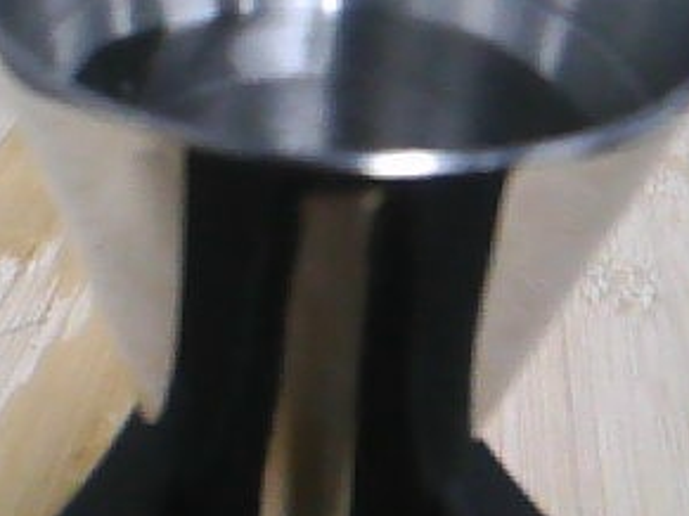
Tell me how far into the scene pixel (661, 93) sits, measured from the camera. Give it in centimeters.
The camera is 7.4 cm from pixel (661, 93).
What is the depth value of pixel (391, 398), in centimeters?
6.8 cm, roughly.
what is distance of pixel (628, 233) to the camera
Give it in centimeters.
Estimated at 25.3 cm.
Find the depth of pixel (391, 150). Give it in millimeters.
About 86 mm from the camera.
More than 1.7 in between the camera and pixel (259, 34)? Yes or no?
yes
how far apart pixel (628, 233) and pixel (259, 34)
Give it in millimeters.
Best guess: 177 mm.
